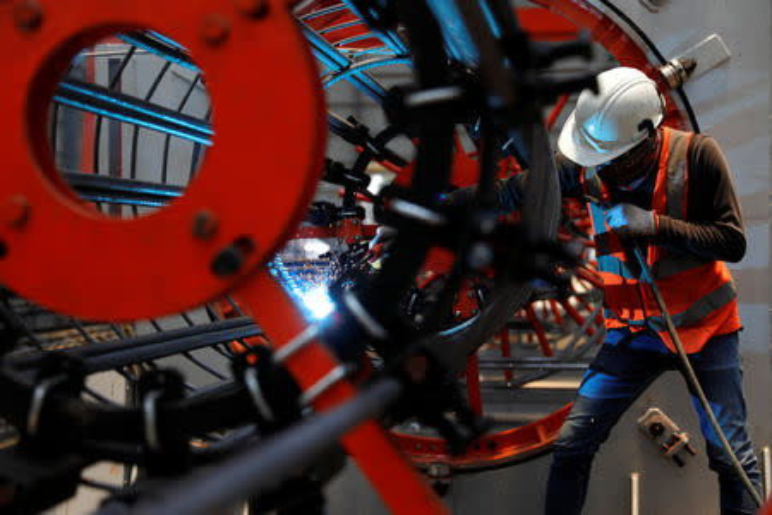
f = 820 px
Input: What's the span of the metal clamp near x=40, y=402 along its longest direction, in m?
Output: 0.11 m
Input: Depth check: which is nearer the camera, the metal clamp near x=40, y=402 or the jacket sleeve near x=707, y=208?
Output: the metal clamp
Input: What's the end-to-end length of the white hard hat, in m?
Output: 0.32 m
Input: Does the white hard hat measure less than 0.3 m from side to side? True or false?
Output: true
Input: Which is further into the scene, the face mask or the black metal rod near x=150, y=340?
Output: the face mask
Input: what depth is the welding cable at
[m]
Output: 2.22 m
